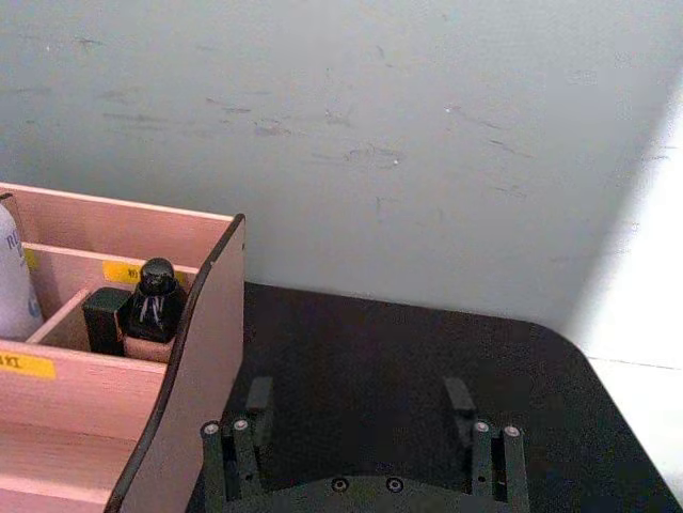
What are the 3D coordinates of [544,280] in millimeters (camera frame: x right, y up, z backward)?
(219, -25, -444)

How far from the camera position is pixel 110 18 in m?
0.346

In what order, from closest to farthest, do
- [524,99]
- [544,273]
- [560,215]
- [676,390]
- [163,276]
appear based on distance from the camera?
[163,276], [524,99], [560,215], [544,273], [676,390]

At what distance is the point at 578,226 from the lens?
41.0cm

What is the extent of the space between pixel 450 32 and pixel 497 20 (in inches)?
1.44

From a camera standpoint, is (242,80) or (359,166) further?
(359,166)

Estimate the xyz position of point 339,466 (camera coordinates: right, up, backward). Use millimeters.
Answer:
(1, -146, -291)

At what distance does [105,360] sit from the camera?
0.683 feet

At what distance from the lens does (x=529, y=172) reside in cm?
38.8

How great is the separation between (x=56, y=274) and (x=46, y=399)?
76mm

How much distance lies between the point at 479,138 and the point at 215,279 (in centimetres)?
26.5

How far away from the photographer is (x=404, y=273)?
45.1cm

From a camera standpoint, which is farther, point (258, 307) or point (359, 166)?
point (258, 307)

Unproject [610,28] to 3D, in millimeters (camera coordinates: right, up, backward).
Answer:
(214, 179, -327)

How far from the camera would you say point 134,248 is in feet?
1.005

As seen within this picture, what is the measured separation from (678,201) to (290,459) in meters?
0.414

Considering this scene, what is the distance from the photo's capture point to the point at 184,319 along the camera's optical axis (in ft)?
0.697

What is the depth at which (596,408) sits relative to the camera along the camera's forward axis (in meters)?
0.368

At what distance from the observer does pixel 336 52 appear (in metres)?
0.348

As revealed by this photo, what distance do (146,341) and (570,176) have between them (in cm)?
37.6

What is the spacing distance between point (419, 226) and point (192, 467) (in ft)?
0.944

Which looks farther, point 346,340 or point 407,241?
point 407,241

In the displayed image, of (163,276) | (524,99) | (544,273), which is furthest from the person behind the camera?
(544,273)
